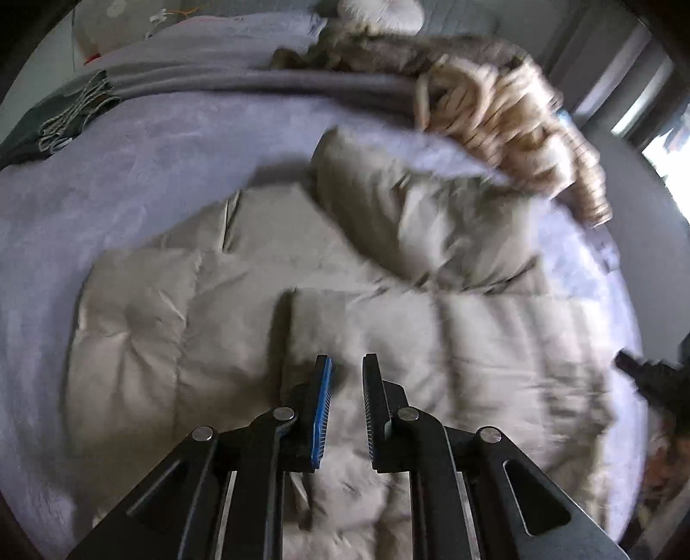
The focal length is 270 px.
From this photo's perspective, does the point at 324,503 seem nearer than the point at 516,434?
Yes

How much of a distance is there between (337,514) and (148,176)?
12.54 inches

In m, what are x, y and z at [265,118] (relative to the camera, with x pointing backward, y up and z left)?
(-0.284, 0.231, 0.107)

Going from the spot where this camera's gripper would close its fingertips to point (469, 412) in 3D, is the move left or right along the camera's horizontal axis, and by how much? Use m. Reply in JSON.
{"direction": "right", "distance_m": 0.073}

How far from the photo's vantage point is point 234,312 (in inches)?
5.29

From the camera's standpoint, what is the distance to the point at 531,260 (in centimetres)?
22.8

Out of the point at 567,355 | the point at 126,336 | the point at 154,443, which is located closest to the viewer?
the point at 154,443

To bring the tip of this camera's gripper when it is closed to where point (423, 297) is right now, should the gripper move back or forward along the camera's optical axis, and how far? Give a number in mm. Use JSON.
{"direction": "forward", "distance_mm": 39}

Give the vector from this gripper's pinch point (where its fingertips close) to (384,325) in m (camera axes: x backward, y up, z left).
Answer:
(-0.018, 0.017, -0.021)

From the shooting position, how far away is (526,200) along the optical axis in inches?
8.43

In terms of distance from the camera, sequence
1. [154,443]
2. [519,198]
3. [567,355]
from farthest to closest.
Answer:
[519,198], [567,355], [154,443]

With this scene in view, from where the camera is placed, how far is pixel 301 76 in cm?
29.8

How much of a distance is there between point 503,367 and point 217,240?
0.206m

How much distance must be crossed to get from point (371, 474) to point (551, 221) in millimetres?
504

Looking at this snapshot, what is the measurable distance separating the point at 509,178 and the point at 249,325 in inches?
20.71

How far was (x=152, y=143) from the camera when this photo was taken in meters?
0.215

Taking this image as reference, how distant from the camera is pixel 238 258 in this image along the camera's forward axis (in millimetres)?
155

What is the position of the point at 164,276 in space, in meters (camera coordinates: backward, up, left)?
(-0.131, 0.010, 0.108)

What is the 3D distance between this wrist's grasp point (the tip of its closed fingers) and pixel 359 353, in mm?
9

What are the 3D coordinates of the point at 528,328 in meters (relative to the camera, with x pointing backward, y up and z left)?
(-0.177, -0.028, -0.146)

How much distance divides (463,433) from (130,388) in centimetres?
16.1

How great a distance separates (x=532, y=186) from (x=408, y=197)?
40.5 centimetres

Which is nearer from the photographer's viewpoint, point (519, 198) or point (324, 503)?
point (324, 503)

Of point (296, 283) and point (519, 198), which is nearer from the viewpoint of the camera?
point (296, 283)

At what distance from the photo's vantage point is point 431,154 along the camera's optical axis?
0.353 meters

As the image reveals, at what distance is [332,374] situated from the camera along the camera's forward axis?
0.129 metres

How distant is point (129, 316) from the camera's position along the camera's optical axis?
116mm
